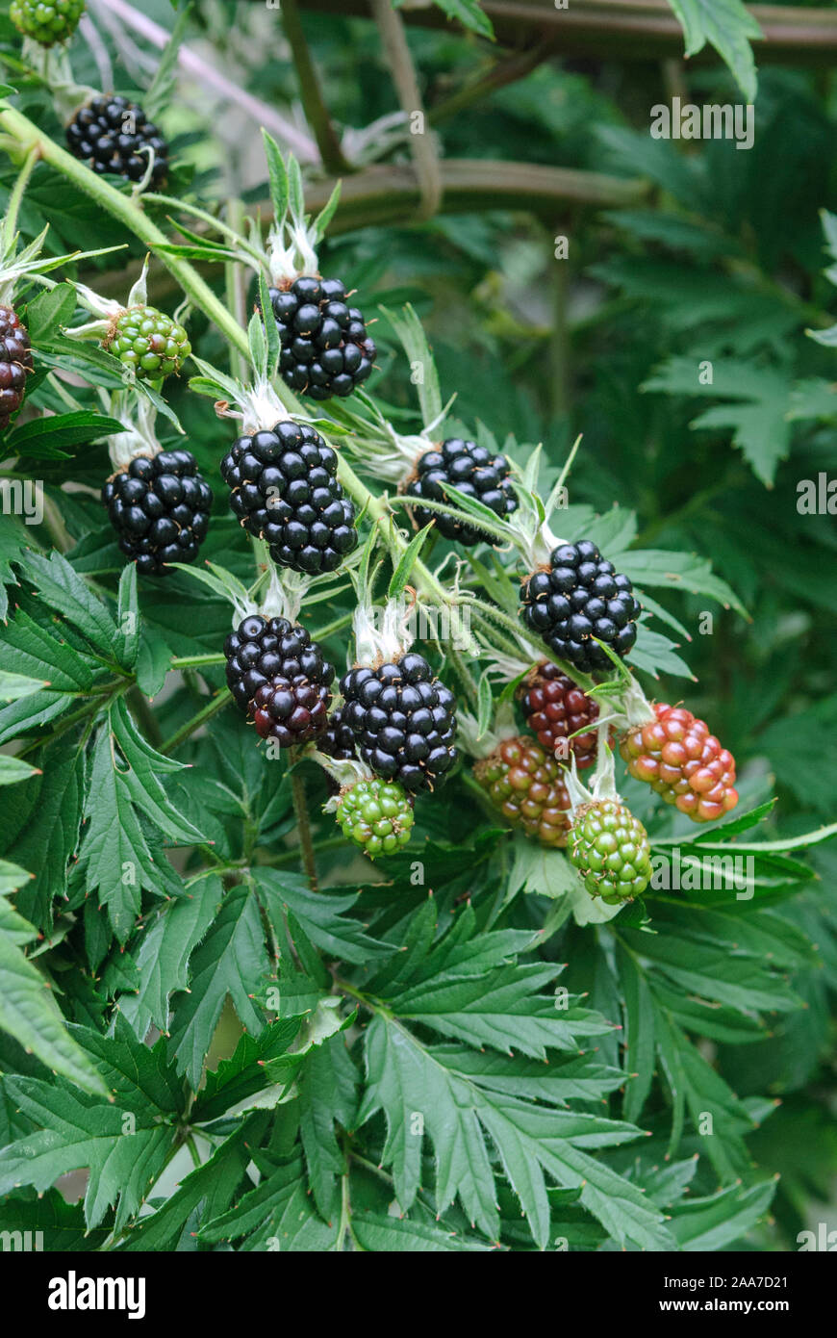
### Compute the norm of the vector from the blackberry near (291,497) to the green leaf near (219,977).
My estimate is 8 centimeters.

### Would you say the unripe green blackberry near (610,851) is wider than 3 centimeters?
No

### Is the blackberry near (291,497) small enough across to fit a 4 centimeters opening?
Yes

